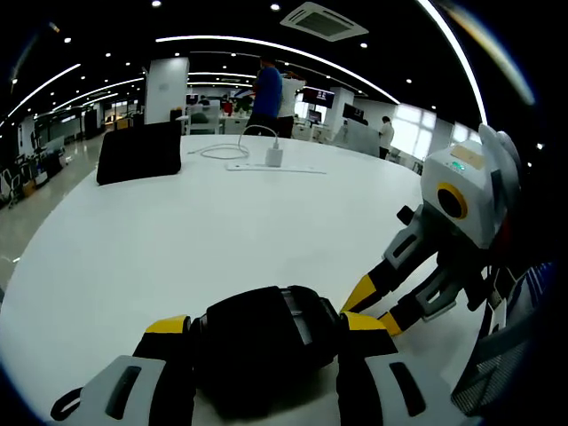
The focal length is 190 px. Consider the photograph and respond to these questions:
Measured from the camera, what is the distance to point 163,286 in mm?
156

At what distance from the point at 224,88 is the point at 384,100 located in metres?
5.51

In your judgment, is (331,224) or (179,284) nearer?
(179,284)

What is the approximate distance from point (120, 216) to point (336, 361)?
0.34 meters

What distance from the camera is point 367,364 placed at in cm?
5.3

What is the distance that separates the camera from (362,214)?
355 mm

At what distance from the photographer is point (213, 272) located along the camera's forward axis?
18.5 centimetres

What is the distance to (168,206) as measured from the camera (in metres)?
0.27

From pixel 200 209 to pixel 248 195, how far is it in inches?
3.75

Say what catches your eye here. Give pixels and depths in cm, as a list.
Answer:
- black tape measure (266,346): 6.9 cm

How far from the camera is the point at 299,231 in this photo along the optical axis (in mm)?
271

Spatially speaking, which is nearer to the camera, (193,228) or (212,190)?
(193,228)

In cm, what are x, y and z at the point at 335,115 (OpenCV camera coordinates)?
(202.3, -366.8, 536.6)

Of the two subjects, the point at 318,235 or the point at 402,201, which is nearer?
the point at 318,235

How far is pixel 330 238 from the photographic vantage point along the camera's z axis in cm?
26.9

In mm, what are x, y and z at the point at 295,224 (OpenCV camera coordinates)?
(32, 0, 283)

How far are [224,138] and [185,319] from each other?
2.862 feet

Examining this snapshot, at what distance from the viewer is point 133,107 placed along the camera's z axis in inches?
140.41
